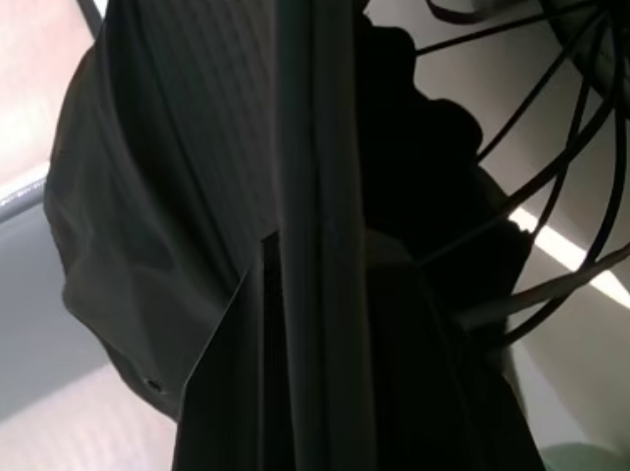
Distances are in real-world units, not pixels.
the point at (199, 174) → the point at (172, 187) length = 1 cm
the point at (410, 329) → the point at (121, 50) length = 14 cm
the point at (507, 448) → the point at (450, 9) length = 34 cm
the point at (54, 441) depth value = 81 cm
